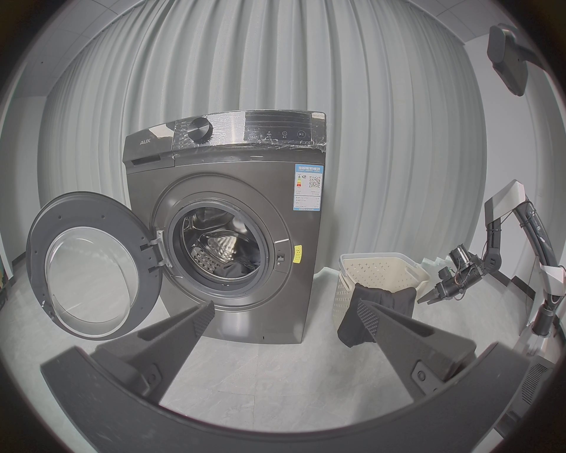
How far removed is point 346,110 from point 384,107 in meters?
0.26

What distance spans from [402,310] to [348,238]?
0.63 m

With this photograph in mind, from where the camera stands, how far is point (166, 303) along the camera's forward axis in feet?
1.66

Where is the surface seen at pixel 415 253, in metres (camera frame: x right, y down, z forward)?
(1.195, 0.251, 1.096)

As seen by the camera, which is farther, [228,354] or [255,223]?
[228,354]

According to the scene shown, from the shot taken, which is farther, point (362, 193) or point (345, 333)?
point (362, 193)

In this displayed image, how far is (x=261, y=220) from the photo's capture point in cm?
39.7

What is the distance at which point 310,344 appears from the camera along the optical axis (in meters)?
0.58

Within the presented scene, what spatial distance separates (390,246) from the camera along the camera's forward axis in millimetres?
1034

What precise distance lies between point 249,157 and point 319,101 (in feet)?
2.51

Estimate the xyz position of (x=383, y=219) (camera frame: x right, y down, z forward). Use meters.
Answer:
(0.750, -0.048, 1.008)

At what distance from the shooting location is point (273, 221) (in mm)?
394

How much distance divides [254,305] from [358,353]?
1.725 feet

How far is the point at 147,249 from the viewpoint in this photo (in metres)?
0.36

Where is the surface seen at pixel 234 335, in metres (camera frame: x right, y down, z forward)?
(-0.205, 0.468, 0.551)

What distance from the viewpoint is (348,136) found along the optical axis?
0.83 meters

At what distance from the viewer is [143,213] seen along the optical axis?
38.0 cm

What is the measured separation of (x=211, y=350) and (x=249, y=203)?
2.180 ft

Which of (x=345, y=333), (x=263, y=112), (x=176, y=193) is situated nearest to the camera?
(x=263, y=112)

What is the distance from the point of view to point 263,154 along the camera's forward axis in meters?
0.33

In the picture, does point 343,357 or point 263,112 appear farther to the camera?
point 343,357

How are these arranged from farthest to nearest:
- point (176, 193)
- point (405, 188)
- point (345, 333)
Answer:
point (405, 188), point (345, 333), point (176, 193)

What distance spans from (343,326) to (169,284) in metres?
0.67
